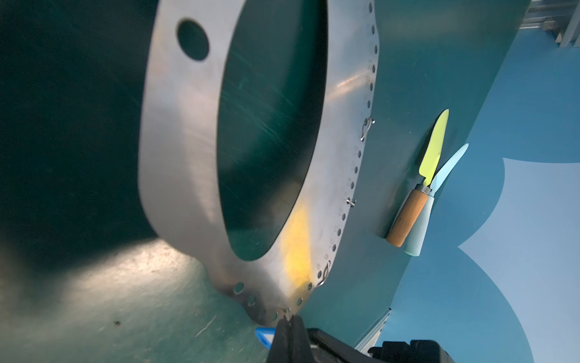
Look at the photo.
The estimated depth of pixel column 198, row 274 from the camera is 106 millimetres.
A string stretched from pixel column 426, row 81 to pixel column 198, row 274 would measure 256 millimetres.
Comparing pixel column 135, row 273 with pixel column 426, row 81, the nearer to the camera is pixel column 135, row 273.
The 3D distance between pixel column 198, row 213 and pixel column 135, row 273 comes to 33 millimetres.
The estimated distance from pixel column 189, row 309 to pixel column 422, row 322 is 681 millimetres.
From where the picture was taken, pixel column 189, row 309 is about 108 millimetres away.
